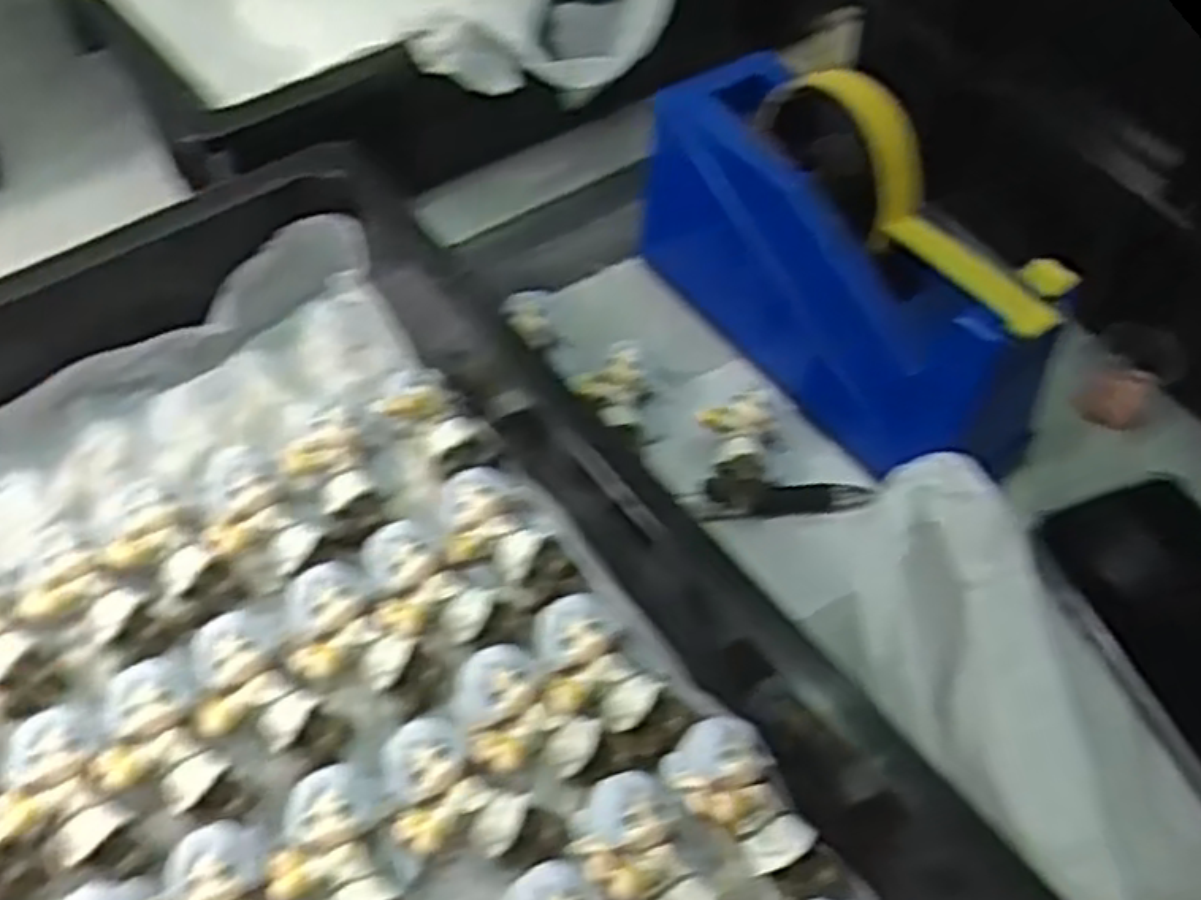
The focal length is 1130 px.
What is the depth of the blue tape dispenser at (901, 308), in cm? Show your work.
Opposite edges: (657, 96), (1026, 450)
Physical size ≈ 22.1 cm
Apparent size = √((1026 - 657)² + (450 - 96)²) = 511 px
Depth = focal length × physical size / apparent size = 1130 × 22.1 / 511 = 48.9 cm
